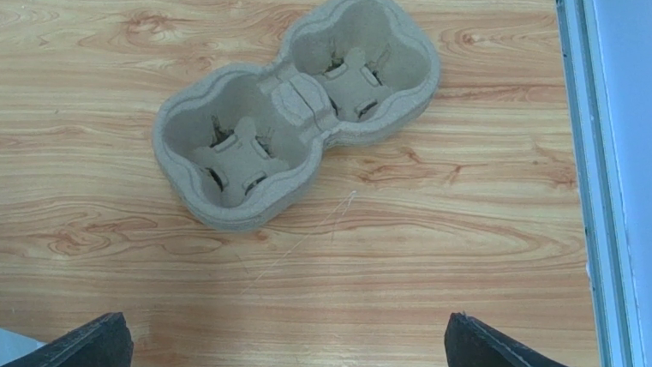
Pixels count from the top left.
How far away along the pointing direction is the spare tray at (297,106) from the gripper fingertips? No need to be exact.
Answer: 25 cm
